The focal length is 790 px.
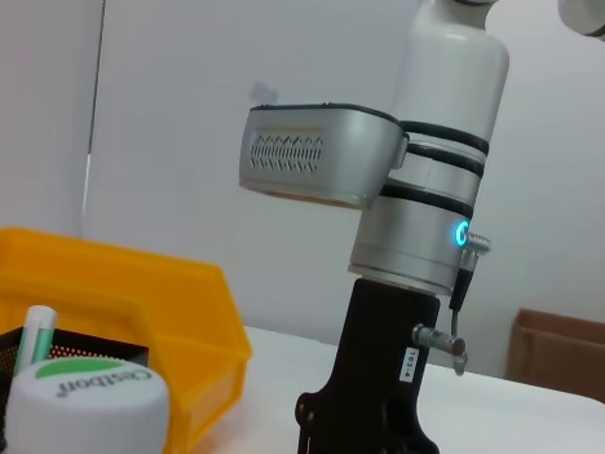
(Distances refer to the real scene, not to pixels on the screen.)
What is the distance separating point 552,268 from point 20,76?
231.3 cm

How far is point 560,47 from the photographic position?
2.643 m

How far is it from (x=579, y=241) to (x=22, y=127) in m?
2.307

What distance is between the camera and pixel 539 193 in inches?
107.26

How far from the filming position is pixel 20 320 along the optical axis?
47.8cm

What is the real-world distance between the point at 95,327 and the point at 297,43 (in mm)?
492

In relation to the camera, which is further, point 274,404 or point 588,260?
point 588,260

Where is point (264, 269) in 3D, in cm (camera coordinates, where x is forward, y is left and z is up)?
(90.3, 4.4, -4.9)

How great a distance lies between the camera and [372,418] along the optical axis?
369mm

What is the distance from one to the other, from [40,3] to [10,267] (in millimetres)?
294

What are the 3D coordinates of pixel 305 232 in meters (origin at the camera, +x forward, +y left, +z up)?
(0.889, -0.004, -0.006)

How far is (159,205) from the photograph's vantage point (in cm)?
91.4

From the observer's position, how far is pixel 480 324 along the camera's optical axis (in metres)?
2.812

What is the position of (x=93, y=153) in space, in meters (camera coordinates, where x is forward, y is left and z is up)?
(0.918, 0.245, 0.087)

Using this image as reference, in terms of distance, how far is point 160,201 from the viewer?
913 mm

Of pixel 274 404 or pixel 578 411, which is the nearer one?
pixel 274 404

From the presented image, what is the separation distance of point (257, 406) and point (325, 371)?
0.131 metres

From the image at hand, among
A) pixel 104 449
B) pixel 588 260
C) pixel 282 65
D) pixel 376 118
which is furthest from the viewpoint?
pixel 588 260

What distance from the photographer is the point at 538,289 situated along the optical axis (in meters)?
2.766

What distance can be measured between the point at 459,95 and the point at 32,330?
0.241 m

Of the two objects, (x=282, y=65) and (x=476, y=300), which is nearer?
(x=282, y=65)

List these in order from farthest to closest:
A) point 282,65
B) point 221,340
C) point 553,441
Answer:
point 282,65 > point 553,441 > point 221,340

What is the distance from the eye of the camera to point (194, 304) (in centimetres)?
58.4
